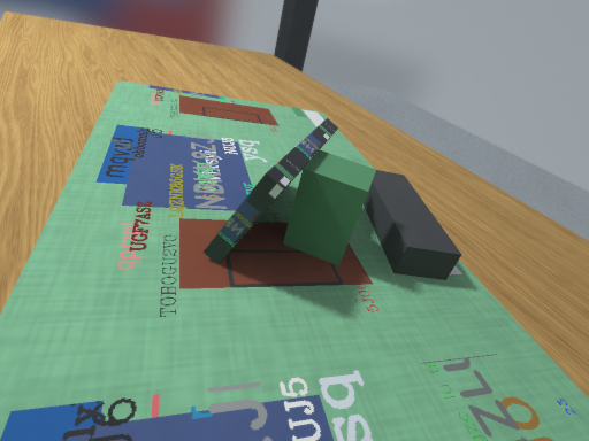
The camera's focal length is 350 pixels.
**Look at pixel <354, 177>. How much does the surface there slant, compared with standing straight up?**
90°

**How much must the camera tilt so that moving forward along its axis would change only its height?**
58°

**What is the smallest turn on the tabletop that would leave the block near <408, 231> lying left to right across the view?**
86°

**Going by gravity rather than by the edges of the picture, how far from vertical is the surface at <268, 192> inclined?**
0°

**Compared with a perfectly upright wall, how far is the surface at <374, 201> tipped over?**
1°

